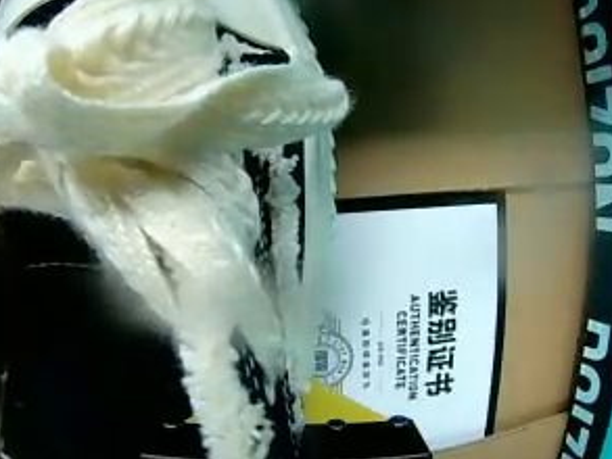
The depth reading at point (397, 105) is 16.3 cm.
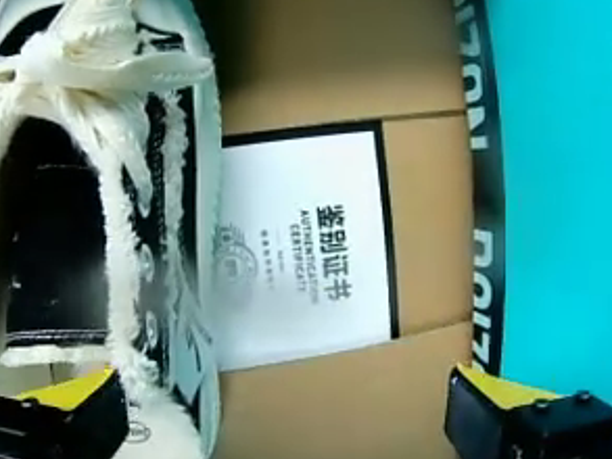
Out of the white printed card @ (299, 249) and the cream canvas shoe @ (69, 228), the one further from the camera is the white printed card.
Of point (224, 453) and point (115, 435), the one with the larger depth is point (224, 453).
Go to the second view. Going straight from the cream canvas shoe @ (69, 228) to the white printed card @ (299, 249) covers 11.4 cm.
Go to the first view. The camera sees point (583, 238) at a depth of 17.5 cm.
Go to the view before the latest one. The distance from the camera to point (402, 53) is 16.1 cm.
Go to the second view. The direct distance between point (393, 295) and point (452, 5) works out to 15.7 cm.
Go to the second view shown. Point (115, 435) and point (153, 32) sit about 12.8 cm from each other.
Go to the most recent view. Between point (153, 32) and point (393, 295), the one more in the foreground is point (153, 32).
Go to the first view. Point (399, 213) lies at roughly 16.8 cm from the camera.
